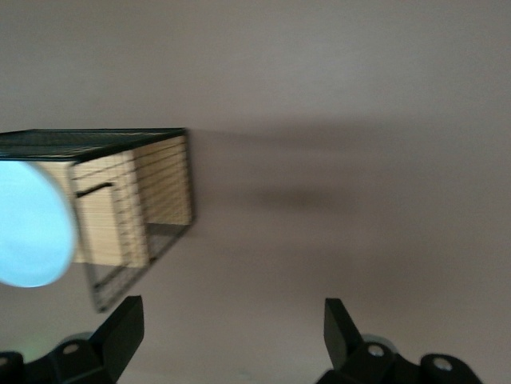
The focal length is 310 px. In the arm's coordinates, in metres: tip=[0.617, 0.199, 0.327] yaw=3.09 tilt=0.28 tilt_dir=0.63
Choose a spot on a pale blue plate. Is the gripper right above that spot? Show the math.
Pale blue plate: pixel (37, 223)
Where the gripper would land: (294, 171)
Offset right in the picture ≈ -0.293 m
Offset up in the picture ≈ -0.034 m
Picture right, in the arm's axes = (cos(yaw), sin(yaw)) = (cos(3.09), sin(3.09)) = (-0.999, 0.052)
Picture up, in the arm's axes = (-sin(yaw), cos(yaw)) = (-0.052, -0.999)
Move = offset right × picture right + offset up × picture up = -0.293 × (-0.999, 0.052) + (-0.034) × (-0.052, -0.999) = (0.294, 0.019) m
New position = tip + move = (0.617, 0.199) + (0.294, 0.019) = (0.911, 0.218) m
Distance to move = √(0.294² + 0.019²) = 0.295 m
Lined up (within 0.02 m)? 0.295 ≥ 0.02, so no
